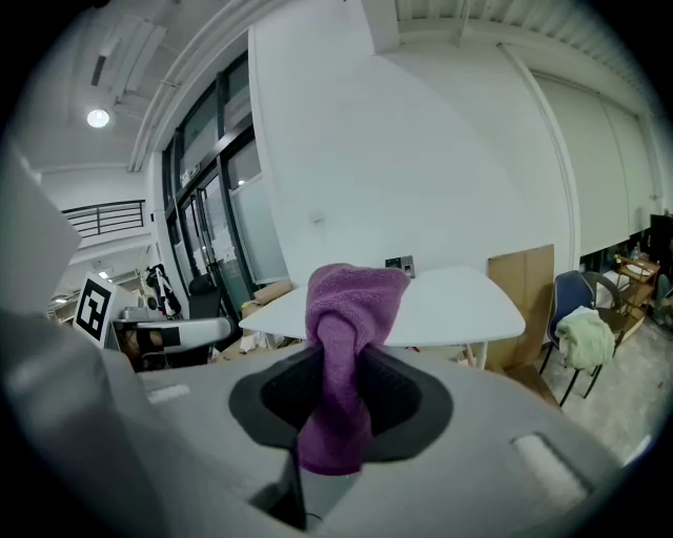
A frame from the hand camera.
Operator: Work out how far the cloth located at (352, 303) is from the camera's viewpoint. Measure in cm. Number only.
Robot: 10.6
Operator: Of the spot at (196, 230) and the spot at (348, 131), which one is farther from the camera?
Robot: spot at (196, 230)
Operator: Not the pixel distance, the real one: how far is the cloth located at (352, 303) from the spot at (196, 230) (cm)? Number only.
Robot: 313.8
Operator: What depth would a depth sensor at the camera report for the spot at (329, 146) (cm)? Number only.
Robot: 96.3
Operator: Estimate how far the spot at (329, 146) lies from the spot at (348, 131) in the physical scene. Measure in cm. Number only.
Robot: 16.7
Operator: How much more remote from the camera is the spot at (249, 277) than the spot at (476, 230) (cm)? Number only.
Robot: 111.7
